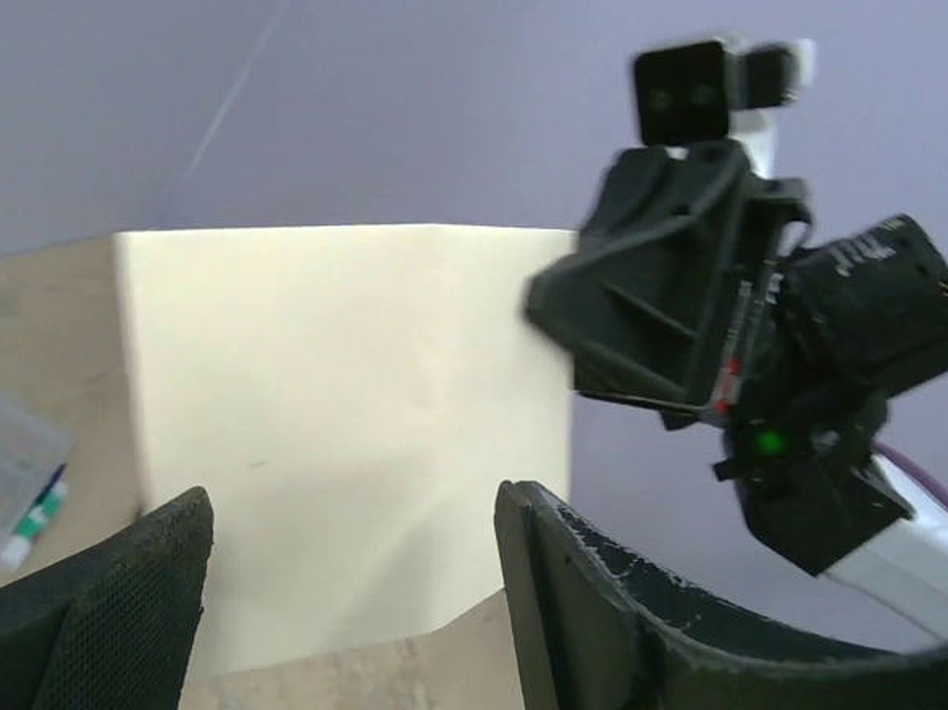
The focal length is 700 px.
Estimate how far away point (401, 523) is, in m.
0.182
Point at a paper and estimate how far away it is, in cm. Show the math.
Position in the image: (351, 391)
Edge pixels: (343, 228), (358, 646)
Apparent span = √((358 - 343)² + (646 - 228)²) = 418 px
Real span ≈ 10.8 cm
Depth = focal length · real span / apparent span = 700 · 10.8 / 418 = 18.1 cm
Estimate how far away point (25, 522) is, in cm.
50.2
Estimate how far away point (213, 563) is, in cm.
16.8
